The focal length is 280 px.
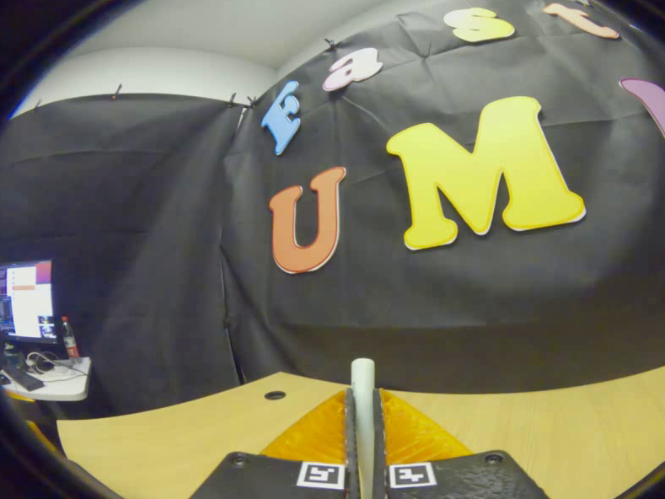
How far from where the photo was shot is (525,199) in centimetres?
38.9

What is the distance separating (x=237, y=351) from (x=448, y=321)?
2.927ft

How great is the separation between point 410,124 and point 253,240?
0.718m

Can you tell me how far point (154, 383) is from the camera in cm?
76.7

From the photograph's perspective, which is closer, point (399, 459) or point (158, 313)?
point (399, 459)

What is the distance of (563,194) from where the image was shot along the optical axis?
13.18 inches

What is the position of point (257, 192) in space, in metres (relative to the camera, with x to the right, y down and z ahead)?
(-0.313, -0.268, 1.072)

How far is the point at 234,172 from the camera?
3.956ft

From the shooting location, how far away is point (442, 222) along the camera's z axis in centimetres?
50.8

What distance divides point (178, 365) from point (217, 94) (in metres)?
1.879

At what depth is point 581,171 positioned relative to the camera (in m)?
0.306

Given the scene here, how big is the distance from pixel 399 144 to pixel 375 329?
0.497 meters

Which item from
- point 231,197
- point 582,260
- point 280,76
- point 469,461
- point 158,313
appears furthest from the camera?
point 280,76

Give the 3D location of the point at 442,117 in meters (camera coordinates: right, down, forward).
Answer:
(0.241, -0.354, 0.521)

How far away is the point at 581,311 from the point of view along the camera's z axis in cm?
30.0

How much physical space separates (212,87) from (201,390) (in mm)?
2111

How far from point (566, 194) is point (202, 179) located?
138.3 cm

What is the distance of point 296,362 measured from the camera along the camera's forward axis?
2.556ft

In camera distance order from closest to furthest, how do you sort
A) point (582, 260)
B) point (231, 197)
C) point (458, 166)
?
point (582, 260) → point (458, 166) → point (231, 197)

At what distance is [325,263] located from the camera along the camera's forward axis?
0.733m

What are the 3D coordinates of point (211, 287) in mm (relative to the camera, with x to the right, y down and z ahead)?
(-516, 168, 1062)

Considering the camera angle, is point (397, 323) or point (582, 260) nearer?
point (582, 260)

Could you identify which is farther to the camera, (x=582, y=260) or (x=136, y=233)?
(x=136, y=233)
